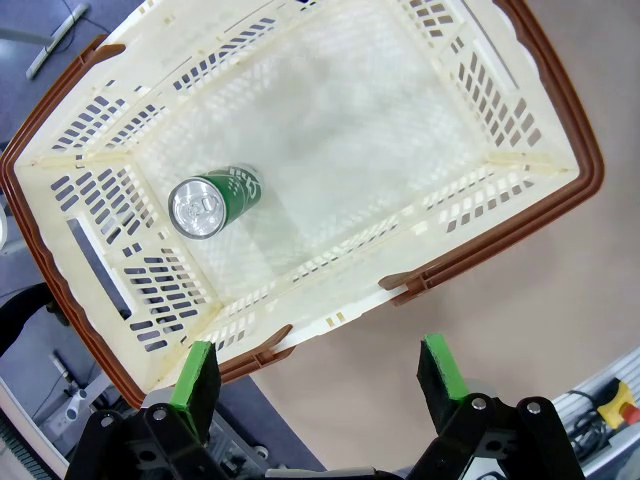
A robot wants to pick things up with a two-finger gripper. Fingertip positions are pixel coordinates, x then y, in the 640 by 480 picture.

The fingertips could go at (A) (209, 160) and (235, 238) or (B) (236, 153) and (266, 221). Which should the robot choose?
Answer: A

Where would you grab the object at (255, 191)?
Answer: [[197, 165], [224, 241]]

